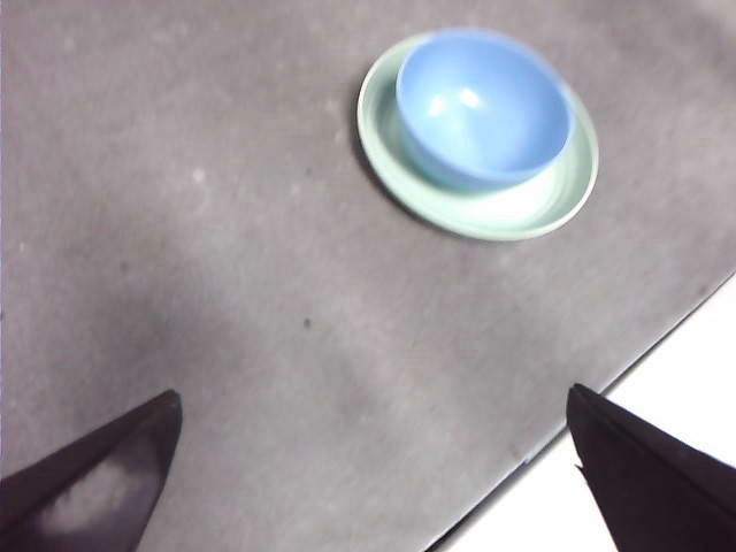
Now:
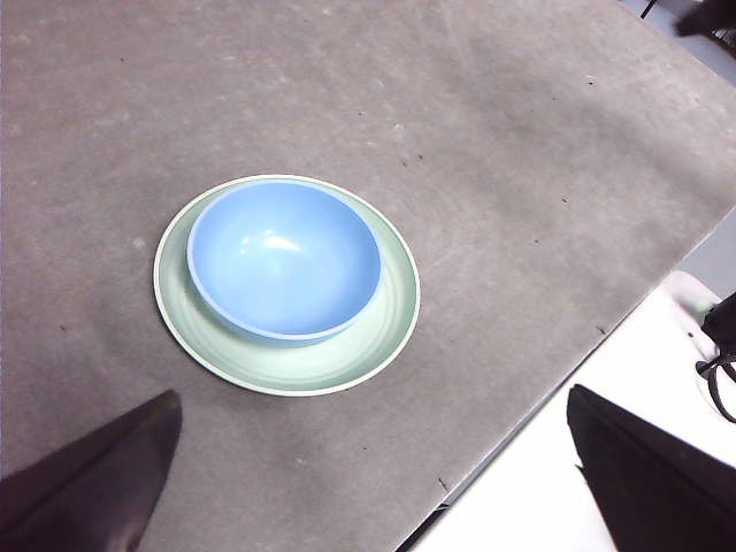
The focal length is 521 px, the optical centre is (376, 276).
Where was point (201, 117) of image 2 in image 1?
[263, 35]
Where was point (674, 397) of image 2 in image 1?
out of view
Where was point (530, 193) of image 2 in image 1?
[630, 127]
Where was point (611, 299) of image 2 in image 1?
[716, 255]
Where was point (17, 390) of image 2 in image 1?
[79, 330]
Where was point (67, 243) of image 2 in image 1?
[125, 175]
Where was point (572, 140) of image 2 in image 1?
[682, 64]
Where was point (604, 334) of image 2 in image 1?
[705, 294]
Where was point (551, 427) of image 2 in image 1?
[637, 396]
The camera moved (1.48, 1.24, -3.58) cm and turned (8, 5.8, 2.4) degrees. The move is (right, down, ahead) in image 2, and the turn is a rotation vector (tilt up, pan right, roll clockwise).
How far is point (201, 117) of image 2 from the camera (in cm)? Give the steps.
Match in image 1: (263, 35)
Lens distortion: small
Corrected for the turn = (263, 35) rotated by (-8, -5.8, -2.4) degrees = (205, 119)
Shift in x = 205 - 201 = 4 px, too small to triangulate
Depth ≈ 49.9 cm
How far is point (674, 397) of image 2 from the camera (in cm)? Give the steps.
Match in image 1: out of view, so can't triangulate
Depth ≈ 47.2 cm
